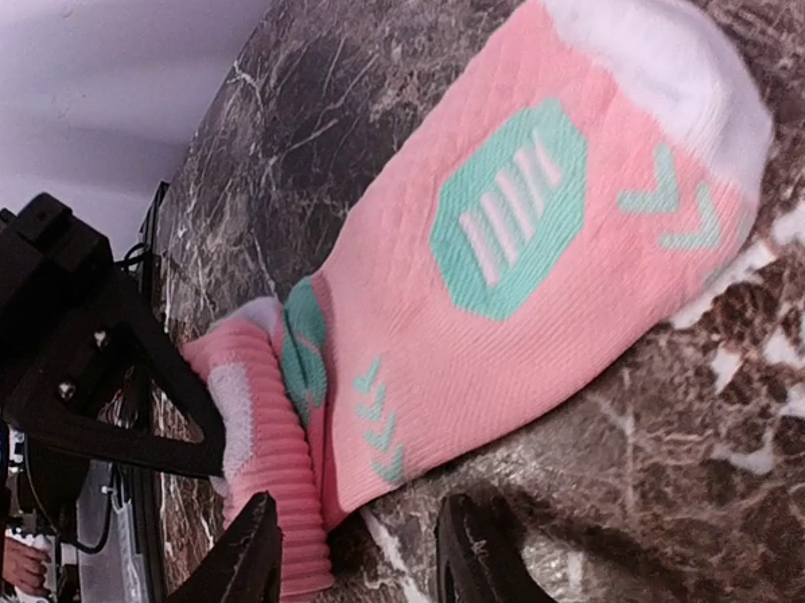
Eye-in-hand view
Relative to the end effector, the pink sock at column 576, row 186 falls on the right.
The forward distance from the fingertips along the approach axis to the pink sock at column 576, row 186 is 18mm.
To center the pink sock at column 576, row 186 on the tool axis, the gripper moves 40mm to the right and 69mm up.
